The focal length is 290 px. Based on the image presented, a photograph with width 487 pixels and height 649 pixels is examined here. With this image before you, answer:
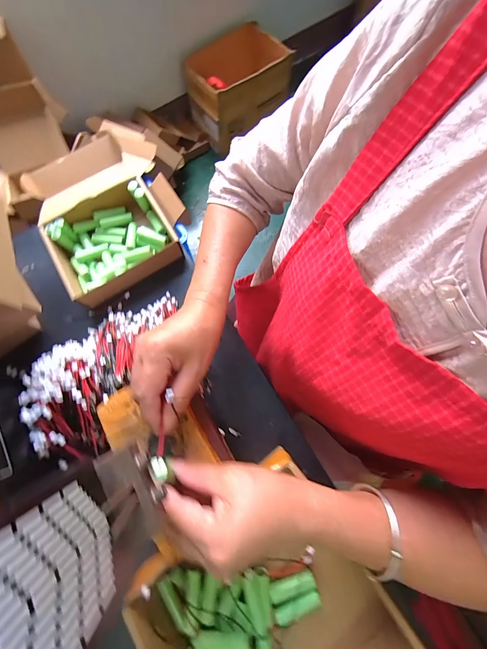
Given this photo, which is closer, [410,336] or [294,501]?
[410,336]

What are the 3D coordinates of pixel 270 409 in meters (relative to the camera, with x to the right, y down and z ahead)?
(0.035, 0.111, 0.439)

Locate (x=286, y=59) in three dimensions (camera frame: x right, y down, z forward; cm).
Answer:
(16.8, -106.0, 99.3)

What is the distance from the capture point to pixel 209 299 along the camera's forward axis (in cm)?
28.4

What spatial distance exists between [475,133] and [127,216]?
422 millimetres

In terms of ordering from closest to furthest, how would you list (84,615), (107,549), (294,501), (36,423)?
(84,615) → (107,549) → (294,501) → (36,423)

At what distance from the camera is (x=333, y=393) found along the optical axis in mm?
272

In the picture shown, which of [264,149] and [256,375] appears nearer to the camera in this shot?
[264,149]

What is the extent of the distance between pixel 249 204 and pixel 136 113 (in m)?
1.230

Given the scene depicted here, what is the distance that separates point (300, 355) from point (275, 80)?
4.219 ft

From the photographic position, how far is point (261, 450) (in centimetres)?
39.7

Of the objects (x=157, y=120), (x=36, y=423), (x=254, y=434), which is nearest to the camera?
(x=36, y=423)

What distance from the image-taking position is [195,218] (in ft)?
4.291

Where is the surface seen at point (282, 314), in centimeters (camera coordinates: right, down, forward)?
(3.9, -1.6, 30.9)

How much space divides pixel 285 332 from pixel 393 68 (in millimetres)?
224

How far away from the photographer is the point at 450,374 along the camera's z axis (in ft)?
0.643

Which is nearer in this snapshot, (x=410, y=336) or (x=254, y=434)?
(x=410, y=336)

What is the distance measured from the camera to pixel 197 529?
23.2 cm

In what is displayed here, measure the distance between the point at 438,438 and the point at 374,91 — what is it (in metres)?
0.229

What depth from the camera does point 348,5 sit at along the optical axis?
1220mm

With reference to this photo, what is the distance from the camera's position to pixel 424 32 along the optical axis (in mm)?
141

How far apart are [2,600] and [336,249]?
0.244 meters

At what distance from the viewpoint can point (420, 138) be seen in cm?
16.8
